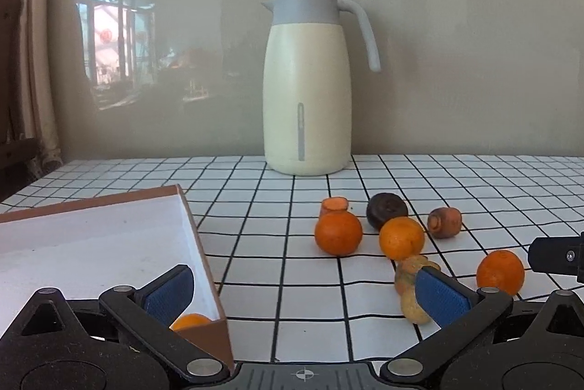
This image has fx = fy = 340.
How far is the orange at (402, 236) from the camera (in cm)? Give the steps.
Physical span: about 3.9 cm
Edges: (380, 246), (423, 228)
Apparent span = sqrt((423 - 380)^2 + (246 - 228)^2) = 47 px
Distance = focal length * physical span / apparent span = 340 * 3.9 / 47 = 28.2 cm
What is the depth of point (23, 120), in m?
0.533
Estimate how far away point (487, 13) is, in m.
0.517
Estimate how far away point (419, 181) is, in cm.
46.1
